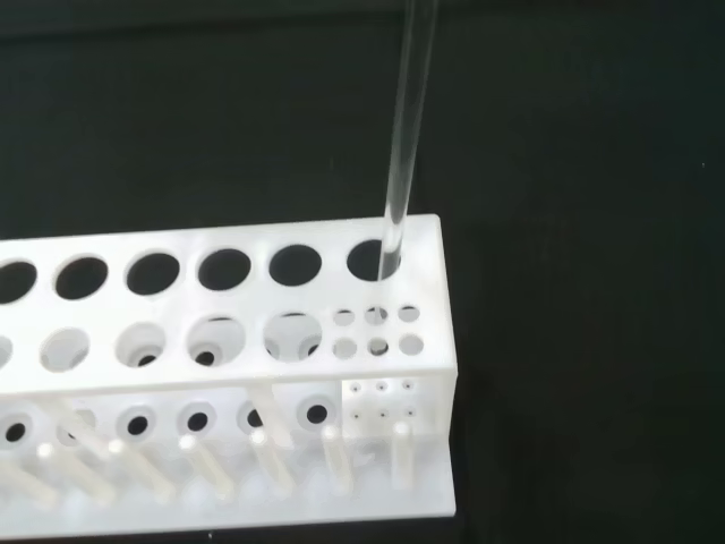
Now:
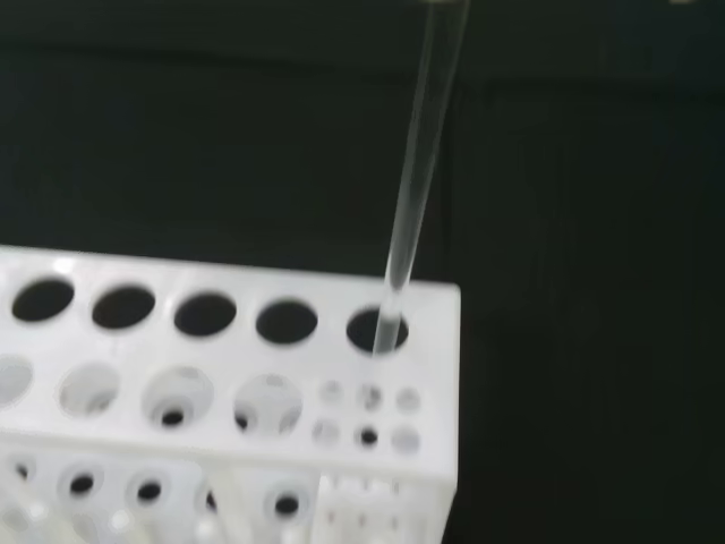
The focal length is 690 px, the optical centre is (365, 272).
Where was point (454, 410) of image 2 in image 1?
[446, 315]
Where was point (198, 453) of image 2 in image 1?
[244, 382]
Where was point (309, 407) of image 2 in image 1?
[327, 331]
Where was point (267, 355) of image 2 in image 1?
[284, 294]
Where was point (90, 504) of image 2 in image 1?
[150, 437]
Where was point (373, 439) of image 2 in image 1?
[384, 348]
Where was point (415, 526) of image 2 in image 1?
[427, 412]
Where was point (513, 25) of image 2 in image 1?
out of view
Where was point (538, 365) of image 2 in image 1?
[513, 261]
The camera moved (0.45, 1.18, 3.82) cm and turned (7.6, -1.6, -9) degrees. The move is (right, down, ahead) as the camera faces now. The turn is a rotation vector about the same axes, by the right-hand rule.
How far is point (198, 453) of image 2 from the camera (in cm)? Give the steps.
Same point in image 1: (244, 382)
Lens distortion: small
Corrected for the turn = (244, 382) rotated by (-7.6, 1.6, 9) degrees = (237, 458)
Parallax in x = 237 - 198 = 39 px
Pixels from centre = 237 - 365 = -128 px
Depth = (focal length * move right - pixels from centre * move ahead) / parallax = (690 * 0.45 - (-128) * 3.82) / 39 = (310.5 - (-488.96)) / 39 = 799.46 / 39 = 20.5 cm
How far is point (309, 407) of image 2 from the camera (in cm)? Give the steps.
Same point in image 1: (327, 331)
Lens distortion: small
Corrected for the turn = (327, 331) rotated by (-7.6, 1.6, 9) degrees = (329, 419)
Parallax in x = 329 - 309 = 20 px
Pixels from centre = 329 - 365 = -36 px
Depth = (focal length * move right - pixels from centre * move ahead) / parallax = (690 * 0.45 - (-36) * 3.82) / 20 = (310.5 - (-137.52)) / 20 = 448.02 / 20 = 22.4 cm
